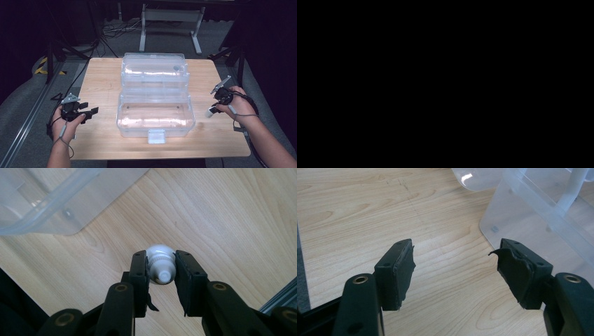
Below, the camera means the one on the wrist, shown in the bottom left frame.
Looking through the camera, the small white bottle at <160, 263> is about 95 millimetres away.
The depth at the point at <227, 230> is 219 millimetres.
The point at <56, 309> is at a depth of 211 millimetres.
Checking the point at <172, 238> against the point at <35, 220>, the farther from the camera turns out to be the point at <172, 238>.
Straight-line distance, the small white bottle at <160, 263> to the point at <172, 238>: 126 millimetres.
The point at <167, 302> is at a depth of 220 millimetres.
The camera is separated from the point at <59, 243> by 207 millimetres.
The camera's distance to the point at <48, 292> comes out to 209 millimetres.
